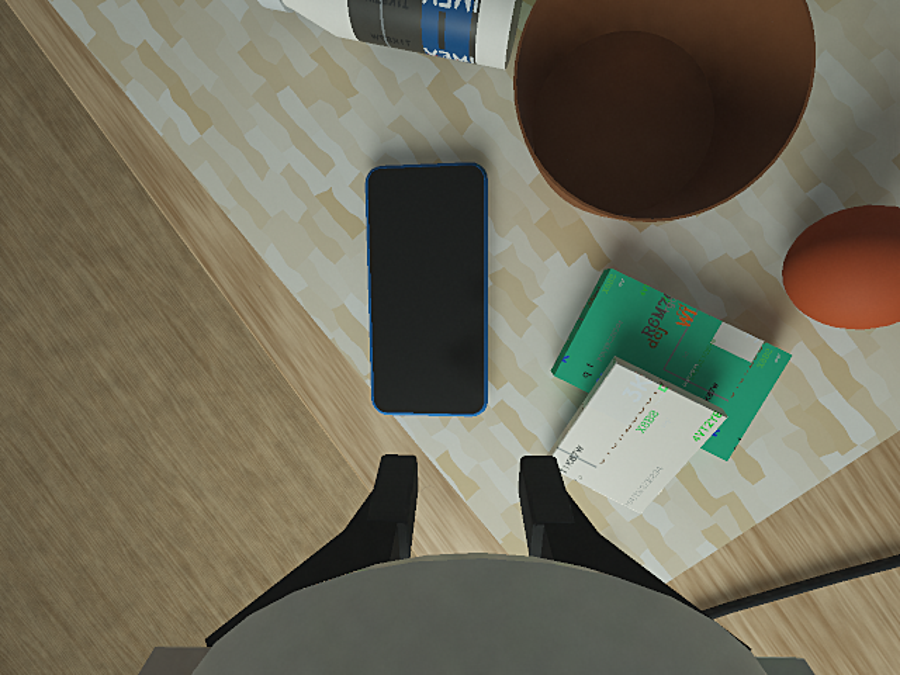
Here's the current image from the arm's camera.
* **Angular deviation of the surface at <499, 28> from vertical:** 47 deg
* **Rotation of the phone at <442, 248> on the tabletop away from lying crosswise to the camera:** 89 deg
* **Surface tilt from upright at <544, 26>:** 11 deg
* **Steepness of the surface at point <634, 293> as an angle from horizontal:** 0 deg
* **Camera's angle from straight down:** 8 deg
